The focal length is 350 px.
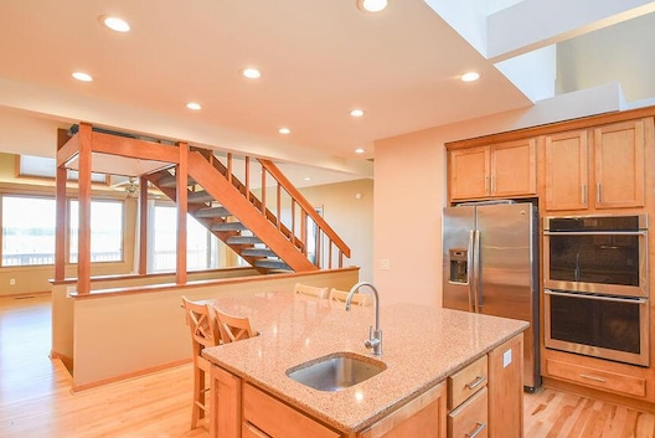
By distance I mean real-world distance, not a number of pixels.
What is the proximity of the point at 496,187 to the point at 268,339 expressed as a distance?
2.67 meters

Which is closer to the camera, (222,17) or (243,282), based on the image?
(222,17)

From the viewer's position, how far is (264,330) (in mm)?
2020

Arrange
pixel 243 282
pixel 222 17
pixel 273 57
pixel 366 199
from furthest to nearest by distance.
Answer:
pixel 366 199, pixel 243 282, pixel 273 57, pixel 222 17

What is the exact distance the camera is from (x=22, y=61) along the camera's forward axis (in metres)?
2.57

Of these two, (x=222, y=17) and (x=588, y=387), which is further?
(x=588, y=387)

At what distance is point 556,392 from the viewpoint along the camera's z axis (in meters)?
3.02

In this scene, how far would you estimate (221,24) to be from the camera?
6.67ft

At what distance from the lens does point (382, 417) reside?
1114 millimetres

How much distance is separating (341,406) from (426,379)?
1.28 feet

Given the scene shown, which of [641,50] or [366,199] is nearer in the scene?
[641,50]

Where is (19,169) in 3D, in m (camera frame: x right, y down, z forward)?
(-6.22, -0.99, 7.30)

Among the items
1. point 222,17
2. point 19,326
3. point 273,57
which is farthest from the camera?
point 19,326

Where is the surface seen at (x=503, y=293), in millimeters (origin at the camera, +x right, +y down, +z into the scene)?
(1593, 676, 3117)

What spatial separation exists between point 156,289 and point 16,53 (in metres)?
2.24

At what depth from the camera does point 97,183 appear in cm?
798

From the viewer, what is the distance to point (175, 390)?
3166 mm

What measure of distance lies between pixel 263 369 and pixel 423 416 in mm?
649

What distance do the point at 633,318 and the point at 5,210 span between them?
10.4 metres

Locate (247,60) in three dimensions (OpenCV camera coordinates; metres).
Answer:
(-0.55, -1.09, 2.45)

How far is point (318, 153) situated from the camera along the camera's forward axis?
537cm

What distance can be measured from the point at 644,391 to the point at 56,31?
4737 mm

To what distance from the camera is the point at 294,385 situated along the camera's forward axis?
49.6 inches
